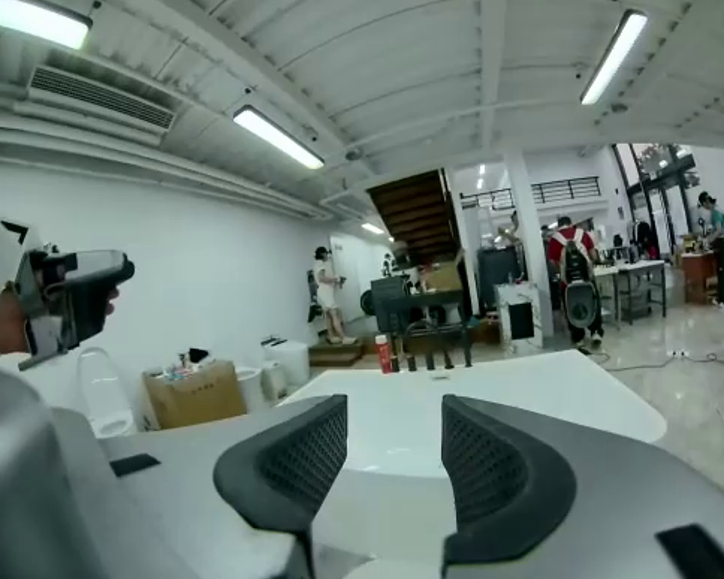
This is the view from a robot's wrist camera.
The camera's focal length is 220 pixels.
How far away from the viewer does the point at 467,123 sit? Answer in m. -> 2.132 m
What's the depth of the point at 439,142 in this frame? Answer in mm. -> 2519 mm
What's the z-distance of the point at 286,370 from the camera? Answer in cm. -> 262.9 cm
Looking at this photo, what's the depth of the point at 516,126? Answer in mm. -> 2051 mm
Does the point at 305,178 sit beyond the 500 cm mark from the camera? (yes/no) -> no
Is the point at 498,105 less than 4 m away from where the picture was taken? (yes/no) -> yes
